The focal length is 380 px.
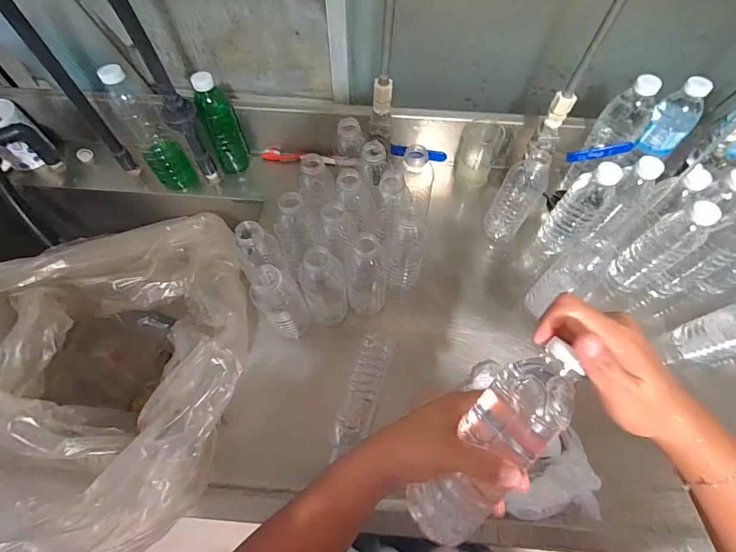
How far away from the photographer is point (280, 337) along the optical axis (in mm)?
556

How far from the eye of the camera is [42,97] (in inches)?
26.13

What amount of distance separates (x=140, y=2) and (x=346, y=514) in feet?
2.717

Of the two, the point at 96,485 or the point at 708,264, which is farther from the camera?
the point at 708,264

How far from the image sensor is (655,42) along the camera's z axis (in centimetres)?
62.3

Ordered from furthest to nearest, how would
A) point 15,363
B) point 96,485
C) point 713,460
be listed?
point 15,363
point 96,485
point 713,460

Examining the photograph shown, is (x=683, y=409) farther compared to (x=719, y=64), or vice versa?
(x=719, y=64)

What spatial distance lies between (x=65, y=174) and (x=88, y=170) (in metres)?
0.044

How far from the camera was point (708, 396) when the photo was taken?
0.526 meters

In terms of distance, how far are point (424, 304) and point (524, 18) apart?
56.6 cm

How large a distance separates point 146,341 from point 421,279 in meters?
0.630

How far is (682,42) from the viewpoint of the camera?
634mm

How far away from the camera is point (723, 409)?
0.517 meters

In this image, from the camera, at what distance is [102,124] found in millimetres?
617

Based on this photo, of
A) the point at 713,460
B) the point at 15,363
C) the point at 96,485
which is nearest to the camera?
the point at 713,460

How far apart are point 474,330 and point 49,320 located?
2.069 ft

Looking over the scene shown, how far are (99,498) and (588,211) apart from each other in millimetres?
737

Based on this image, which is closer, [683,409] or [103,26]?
[683,409]

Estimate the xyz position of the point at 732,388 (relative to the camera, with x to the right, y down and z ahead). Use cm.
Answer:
(50.7, 15.6, 52.3)

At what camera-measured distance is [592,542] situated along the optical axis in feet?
1.479

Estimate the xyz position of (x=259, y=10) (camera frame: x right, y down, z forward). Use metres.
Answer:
(-0.184, -0.453, 0.641)

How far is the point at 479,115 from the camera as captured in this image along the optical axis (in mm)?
638

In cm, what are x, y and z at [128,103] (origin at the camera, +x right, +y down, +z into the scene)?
(-36.6, -26.5, 57.5)
